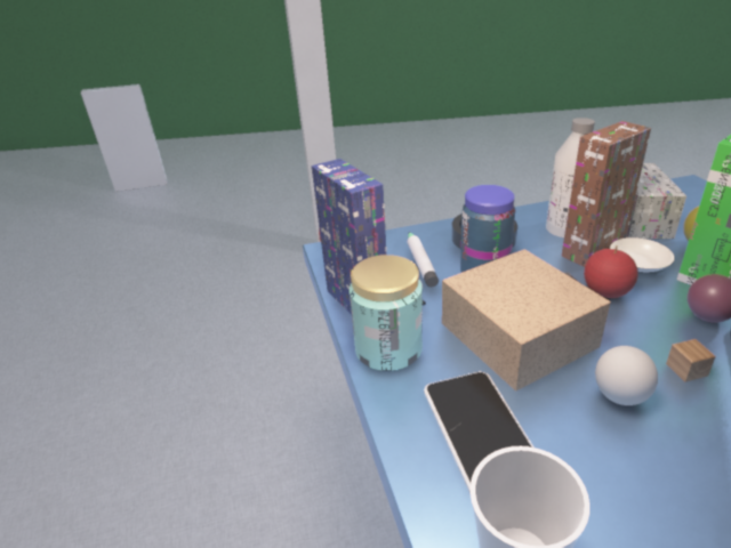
- farther one between the jar @ x=487, y=225 and the cube @ x=690, y=360: The jar
- farther-by the spot at x=344, y=259 vs the spot at x=440, y=410: 0.11 meters
- camera range to the marker @ x=423, y=262: 0.72 meters
- camera-to-spot at x=29, y=325 distance: 2.13 meters
- the spot at x=331, y=484 camera distance: 1.42 meters
- the spot at x=359, y=200 range from camera: 0.55 meters
